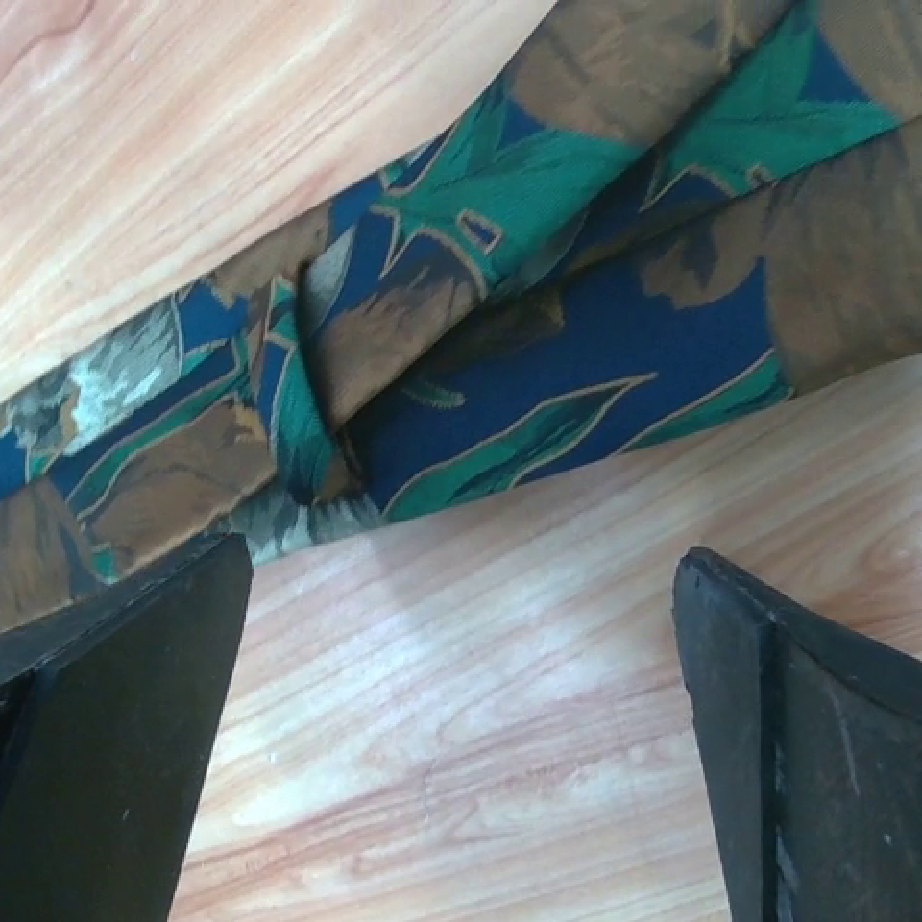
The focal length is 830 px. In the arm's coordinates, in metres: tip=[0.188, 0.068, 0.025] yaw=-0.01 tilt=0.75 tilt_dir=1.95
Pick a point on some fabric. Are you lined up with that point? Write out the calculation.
Fabric: pixel (753, 196)
Where the gripper would land if it went straight down: (488, 531)
Offset right in the picture ≈ 0.048 m
Offset up in the picture ≈ 0.061 m
Picture right, in the arm's axes = (cos(yaw), sin(yaw)) = (cos(-0.01), sin(-0.01)) = (1.000, -0.010)
Picture up, in the arm's axes = (-sin(yaw), cos(yaw)) = (0.010, 1.000)
Move = offset right · picture right + offset up · picture up = 0.048 · (1.000, -0.010) + 0.061 · (0.010, 1.000) = (0.049, 0.061) m
New position = tip + move = (0.188, 0.068) + (0.049, 0.061) = (0.237, 0.129) m
Length of the move = √(0.049² + 0.061²) = 0.078 m
Lined up (within 0.02 m)? 0.078 ≥ 0.02, so no
